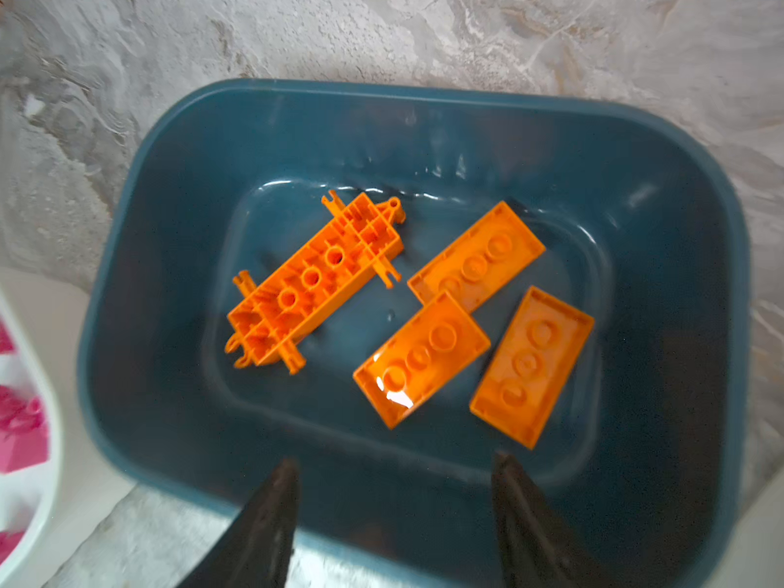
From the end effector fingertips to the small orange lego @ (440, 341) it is seventy-three millimetres.
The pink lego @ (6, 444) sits two hundred twenty-nine millimetres from the gripper's fingertips.
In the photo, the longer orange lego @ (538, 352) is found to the right of the gripper.
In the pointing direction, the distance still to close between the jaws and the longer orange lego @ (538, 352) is sixty-four millimetres.
